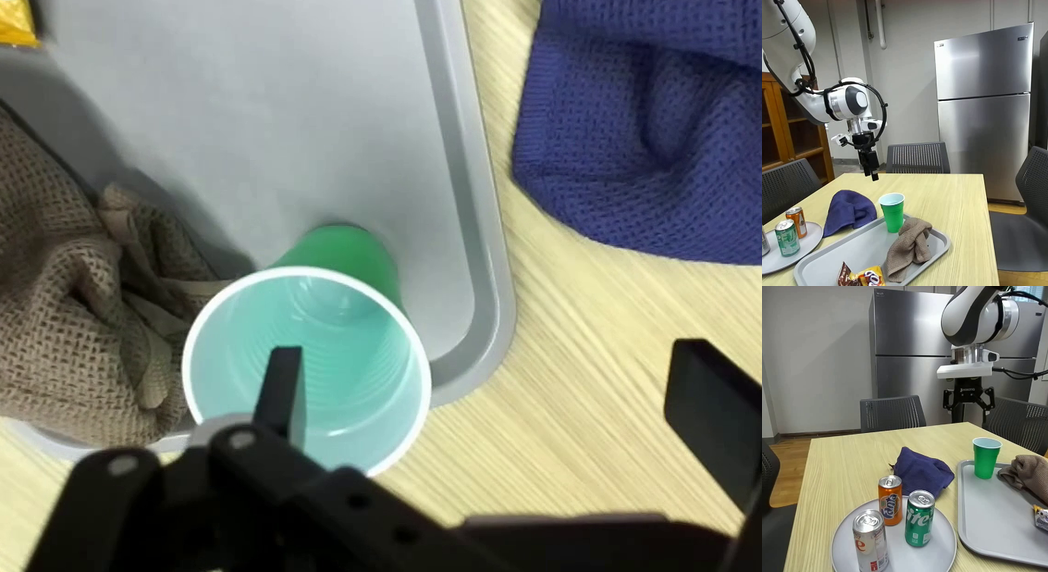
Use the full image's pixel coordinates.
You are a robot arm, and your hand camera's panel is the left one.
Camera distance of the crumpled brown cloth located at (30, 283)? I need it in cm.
The camera is 30.0cm from the crumpled brown cloth located at (30, 283).
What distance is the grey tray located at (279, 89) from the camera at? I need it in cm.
I'd say 32.7cm.
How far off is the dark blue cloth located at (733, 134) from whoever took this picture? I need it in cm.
28.1cm.
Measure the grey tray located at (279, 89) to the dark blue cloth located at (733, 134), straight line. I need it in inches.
~7.9in
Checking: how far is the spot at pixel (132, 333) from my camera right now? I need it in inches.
It's 12.3in away.
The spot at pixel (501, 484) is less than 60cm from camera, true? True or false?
True.
